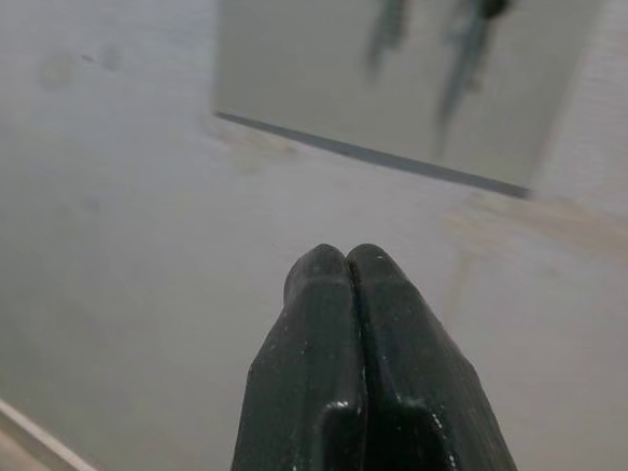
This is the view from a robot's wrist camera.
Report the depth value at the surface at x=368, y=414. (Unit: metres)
The camera is 0.060 m from the surface at x=368, y=414.

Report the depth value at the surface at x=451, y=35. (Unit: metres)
The camera is 0.292 m from the surface at x=451, y=35.

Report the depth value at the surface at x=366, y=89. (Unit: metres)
The camera is 0.331 m from the surface at x=366, y=89.

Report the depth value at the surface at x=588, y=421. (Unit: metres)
The camera is 0.344 m from the surface at x=588, y=421.

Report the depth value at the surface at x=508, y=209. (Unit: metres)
The camera is 0.317 m from the surface at x=508, y=209.

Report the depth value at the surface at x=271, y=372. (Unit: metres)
The camera is 0.062 m from the surface at x=271, y=372.

